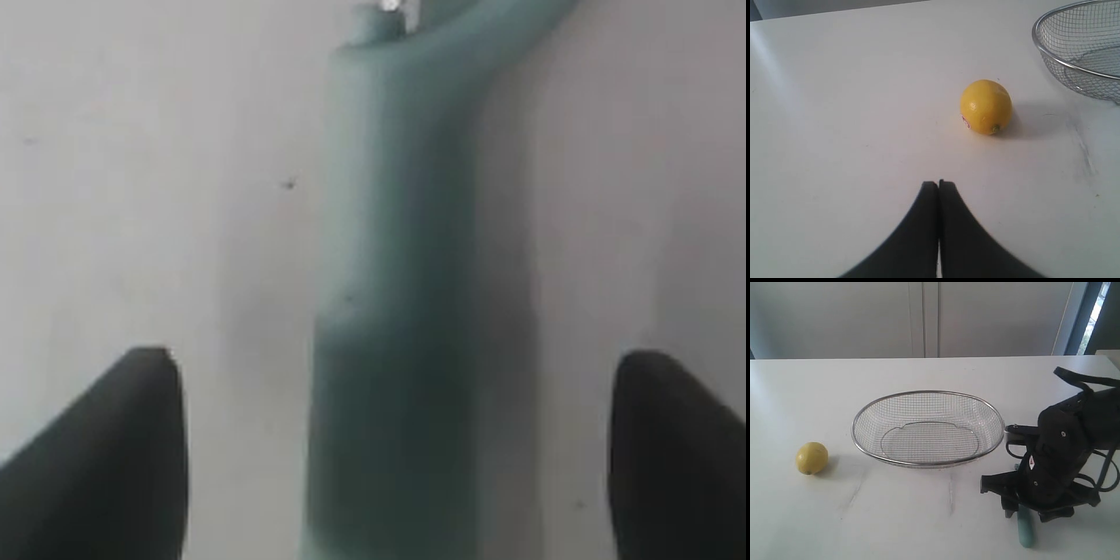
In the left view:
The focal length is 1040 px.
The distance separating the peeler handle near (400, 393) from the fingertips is 6 millimeters.
